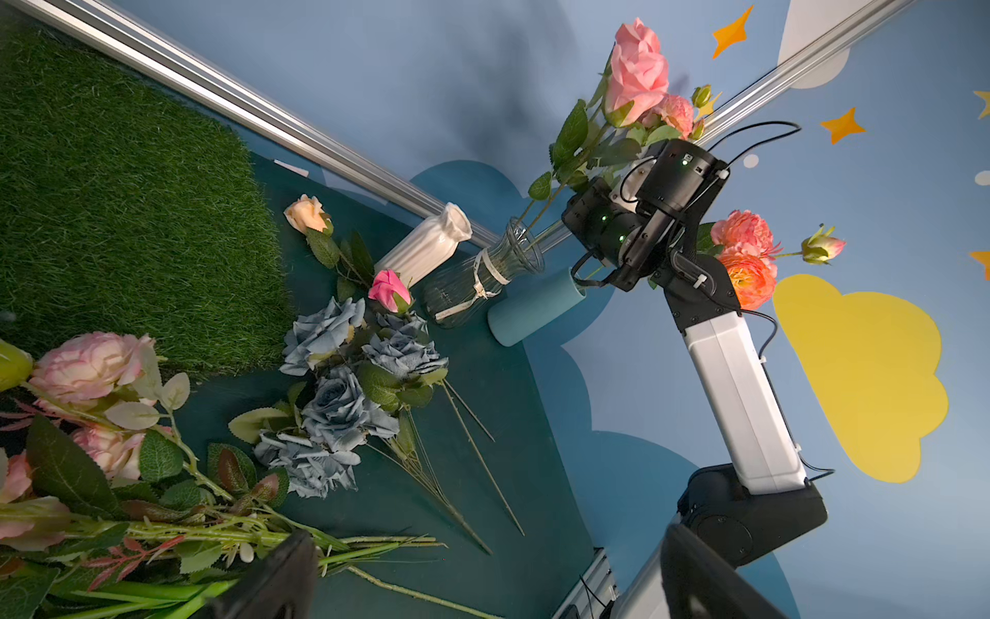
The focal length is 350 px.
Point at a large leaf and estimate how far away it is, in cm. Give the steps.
Position in the image: (160, 460)
Opposite edges: (150, 430), (166, 478)
Apparent span = √((166 - 150)² + (478 - 430)²) = 51 px
Real span ≈ 3.4 cm
Depth = focal length × real span / apparent span = 350 × 3.4 / 51 = 23.3 cm
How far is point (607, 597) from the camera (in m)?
0.727
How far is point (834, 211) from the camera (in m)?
0.623
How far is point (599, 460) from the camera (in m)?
0.814
